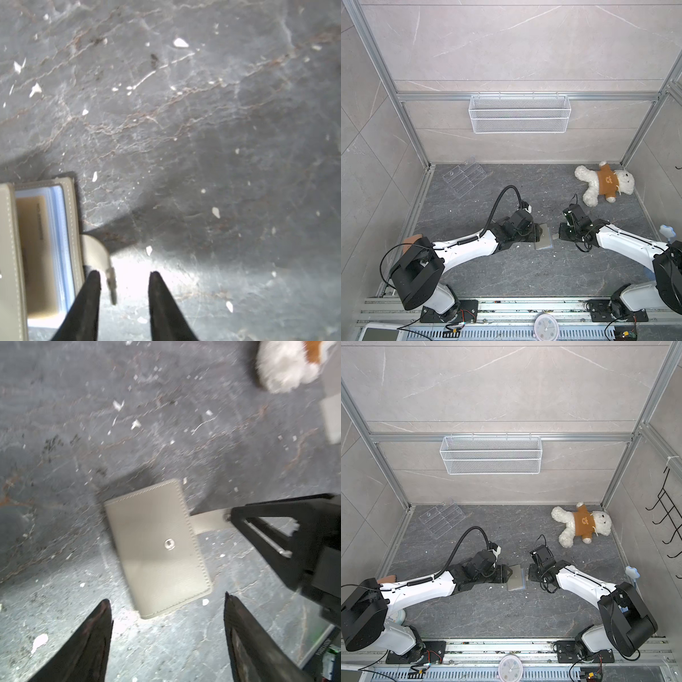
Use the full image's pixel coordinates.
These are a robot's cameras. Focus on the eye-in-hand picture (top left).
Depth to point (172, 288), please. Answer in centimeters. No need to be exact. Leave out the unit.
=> 13
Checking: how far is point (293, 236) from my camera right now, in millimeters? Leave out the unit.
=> 133
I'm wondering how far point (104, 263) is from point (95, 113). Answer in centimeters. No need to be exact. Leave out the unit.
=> 10
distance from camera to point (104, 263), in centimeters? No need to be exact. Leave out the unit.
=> 13
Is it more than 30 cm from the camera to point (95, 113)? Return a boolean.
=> false
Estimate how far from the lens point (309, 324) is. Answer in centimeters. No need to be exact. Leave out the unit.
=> 13
